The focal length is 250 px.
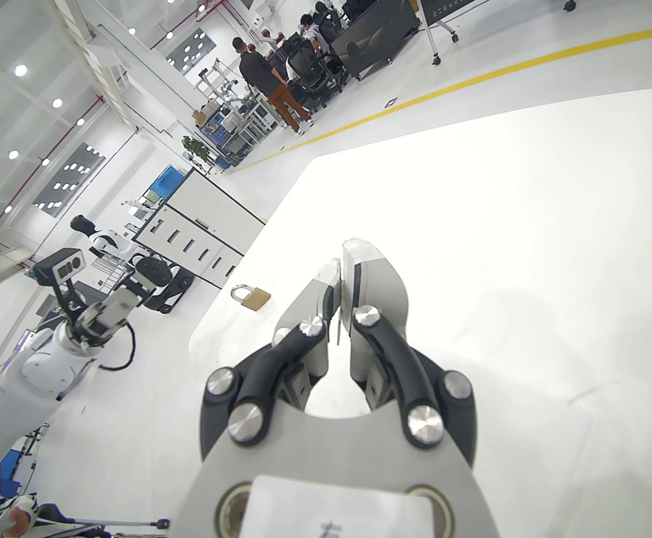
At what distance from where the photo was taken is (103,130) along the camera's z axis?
15.764ft

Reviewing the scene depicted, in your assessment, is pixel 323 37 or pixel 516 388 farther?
pixel 323 37

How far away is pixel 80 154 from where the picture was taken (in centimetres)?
464.5

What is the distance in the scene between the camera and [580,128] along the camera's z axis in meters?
0.24

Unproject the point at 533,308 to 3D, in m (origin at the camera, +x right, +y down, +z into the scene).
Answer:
(0.153, 0.041, 0.183)

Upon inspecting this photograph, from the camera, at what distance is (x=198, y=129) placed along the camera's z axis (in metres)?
4.92

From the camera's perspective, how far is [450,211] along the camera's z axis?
0.29 meters

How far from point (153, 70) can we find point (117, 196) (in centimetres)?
267.7

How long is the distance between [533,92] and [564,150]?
5.262 ft

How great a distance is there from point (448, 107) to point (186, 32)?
253.29 inches

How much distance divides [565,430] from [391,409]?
0.16m

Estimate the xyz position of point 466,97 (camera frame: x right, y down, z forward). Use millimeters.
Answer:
(948, -1130, 1698)

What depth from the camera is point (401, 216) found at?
34.2 centimetres

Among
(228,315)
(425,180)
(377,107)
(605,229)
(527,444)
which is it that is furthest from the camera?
(377,107)

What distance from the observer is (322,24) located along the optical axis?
3051 millimetres

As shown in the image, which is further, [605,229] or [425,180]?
[425,180]

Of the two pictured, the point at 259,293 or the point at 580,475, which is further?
the point at 259,293

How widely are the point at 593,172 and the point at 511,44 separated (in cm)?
241.9

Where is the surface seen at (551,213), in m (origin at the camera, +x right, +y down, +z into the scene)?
(0.195, -0.038, 0.213)

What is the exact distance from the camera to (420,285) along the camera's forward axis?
0.26 meters

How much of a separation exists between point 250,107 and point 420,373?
6361mm

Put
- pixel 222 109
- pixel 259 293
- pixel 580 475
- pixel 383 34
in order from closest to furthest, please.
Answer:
pixel 580 475 < pixel 259 293 < pixel 383 34 < pixel 222 109

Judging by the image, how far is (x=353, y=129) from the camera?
109.59 inches
